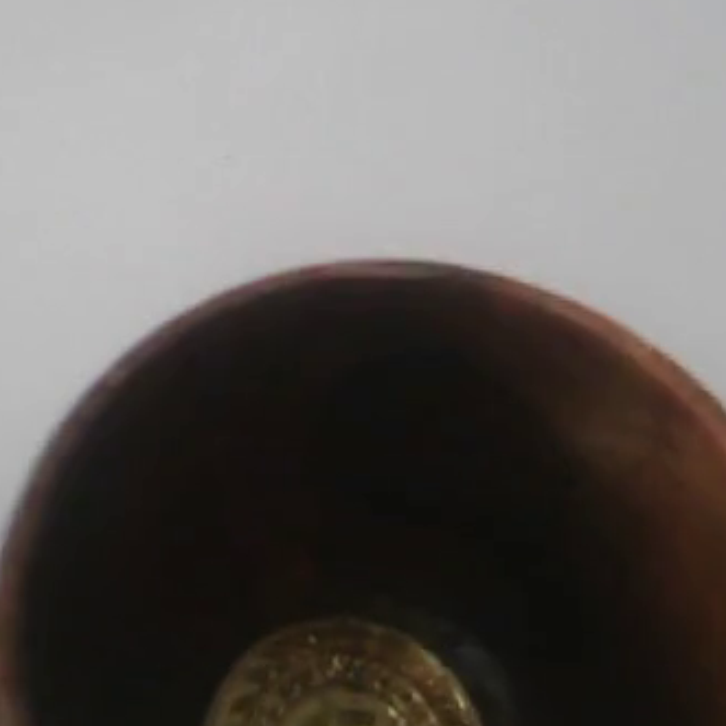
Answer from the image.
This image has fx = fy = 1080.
sideways alignment to the brown wooden cup at (556, 450) (inches):
right: 0.8
wrist image vertical delta from the gripper's centerline to the brown wooden cup at (556, 450) (inches):
up: 0.6
